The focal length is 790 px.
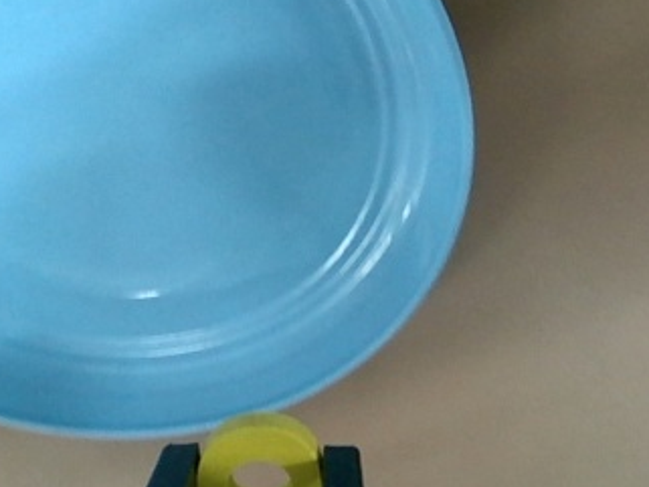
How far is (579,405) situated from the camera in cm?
30.1

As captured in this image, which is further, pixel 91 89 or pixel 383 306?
pixel 383 306

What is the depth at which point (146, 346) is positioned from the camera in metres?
0.253

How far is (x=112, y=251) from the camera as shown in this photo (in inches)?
9.25

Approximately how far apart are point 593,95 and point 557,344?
0.098 m

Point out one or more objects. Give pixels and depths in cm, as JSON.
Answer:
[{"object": "blue plate", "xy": [59, 85], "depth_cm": 20.2}]

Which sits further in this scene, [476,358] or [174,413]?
[476,358]

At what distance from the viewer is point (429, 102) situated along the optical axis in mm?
197

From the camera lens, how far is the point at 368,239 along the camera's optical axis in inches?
9.03

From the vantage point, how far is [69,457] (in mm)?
303

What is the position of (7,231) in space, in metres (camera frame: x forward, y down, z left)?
(0.228, -0.004, 0.093)

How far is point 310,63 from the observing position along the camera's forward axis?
0.202 meters

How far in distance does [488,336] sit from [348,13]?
0.135m

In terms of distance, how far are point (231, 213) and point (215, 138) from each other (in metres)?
0.025

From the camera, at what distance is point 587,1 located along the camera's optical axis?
0.672 feet

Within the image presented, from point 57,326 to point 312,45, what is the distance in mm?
123

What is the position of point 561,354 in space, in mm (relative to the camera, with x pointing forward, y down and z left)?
(285, 39, -84)

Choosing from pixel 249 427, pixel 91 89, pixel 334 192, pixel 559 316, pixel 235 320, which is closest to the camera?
pixel 249 427
